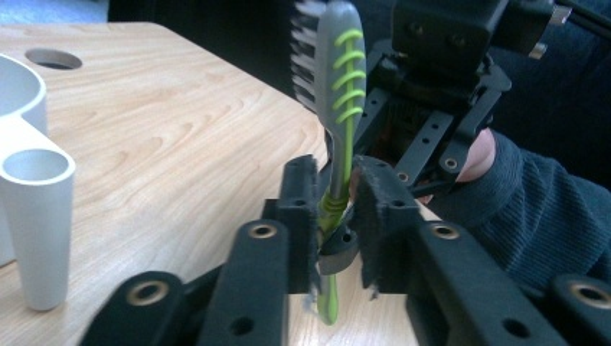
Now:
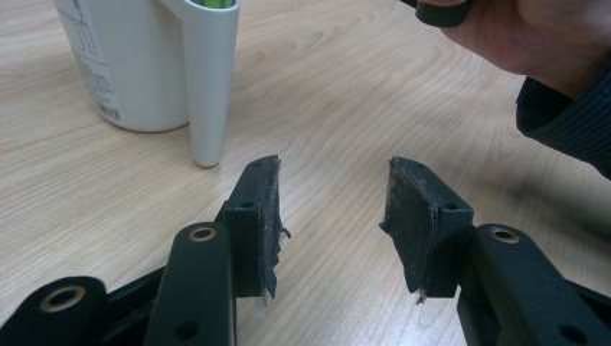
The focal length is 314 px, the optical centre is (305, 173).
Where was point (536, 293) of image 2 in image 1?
on the gripper
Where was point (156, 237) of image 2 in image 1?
out of view
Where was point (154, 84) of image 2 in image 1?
out of view
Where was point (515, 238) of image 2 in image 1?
on the gripper
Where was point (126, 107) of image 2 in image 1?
out of view
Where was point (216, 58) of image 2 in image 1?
[49, 219]
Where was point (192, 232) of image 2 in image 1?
on the gripper
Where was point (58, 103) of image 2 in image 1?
out of view
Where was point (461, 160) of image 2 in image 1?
hidden
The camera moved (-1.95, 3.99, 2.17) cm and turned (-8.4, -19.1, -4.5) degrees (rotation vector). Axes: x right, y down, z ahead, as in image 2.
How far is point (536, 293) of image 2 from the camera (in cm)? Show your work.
In image 1: it moves with the camera, so can't triangulate
Estimated depth ~ 5.4 cm
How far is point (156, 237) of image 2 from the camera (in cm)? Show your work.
In image 1: out of view, so can't triangulate
Estimated depth ~ 15.5 cm
